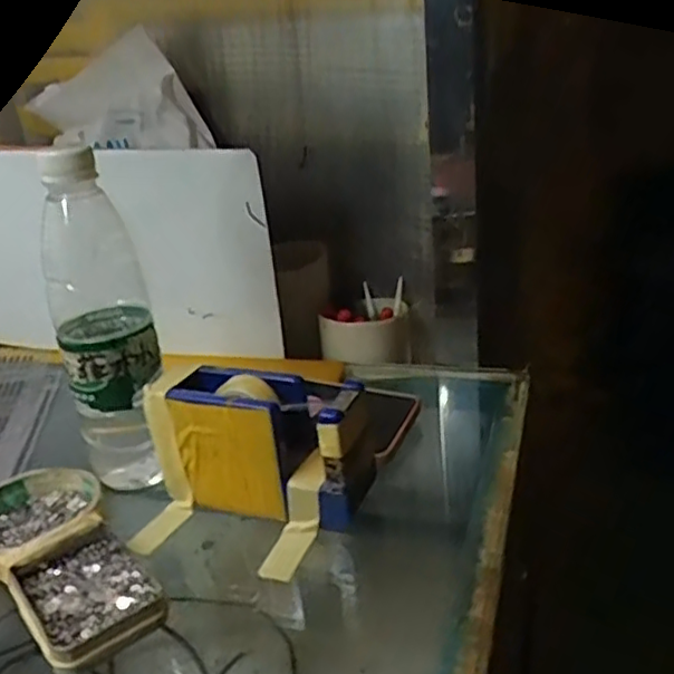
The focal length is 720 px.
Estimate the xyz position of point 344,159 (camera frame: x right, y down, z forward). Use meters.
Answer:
(0.007, -0.169, 0.680)

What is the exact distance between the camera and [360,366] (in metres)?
0.645

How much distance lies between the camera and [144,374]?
465 mm

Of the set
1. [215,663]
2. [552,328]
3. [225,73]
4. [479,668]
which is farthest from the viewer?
[552,328]

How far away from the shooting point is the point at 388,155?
0.647 metres

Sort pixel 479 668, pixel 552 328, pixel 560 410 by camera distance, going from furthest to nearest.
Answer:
pixel 560 410
pixel 552 328
pixel 479 668

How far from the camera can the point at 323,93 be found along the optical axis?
26.13 inches

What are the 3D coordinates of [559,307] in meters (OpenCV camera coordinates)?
(0.333, -0.044, 1.073)

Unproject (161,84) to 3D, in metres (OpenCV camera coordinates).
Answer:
(-0.166, -0.239, 0.678)

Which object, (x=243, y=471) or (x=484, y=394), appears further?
(x=484, y=394)

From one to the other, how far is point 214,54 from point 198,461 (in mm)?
427

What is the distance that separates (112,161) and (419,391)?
1.099 ft

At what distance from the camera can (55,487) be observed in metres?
0.489

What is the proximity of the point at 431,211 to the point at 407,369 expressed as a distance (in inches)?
5.60

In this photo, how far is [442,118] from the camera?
1.827 ft

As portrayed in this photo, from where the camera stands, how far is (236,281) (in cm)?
63.3

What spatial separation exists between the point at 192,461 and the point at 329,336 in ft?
0.810

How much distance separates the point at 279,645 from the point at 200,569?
152 millimetres

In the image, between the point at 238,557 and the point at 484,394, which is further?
the point at 238,557

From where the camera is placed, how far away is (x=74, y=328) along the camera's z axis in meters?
0.495

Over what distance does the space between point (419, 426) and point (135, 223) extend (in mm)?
318

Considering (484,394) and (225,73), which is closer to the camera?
(484,394)

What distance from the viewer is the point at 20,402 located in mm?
640
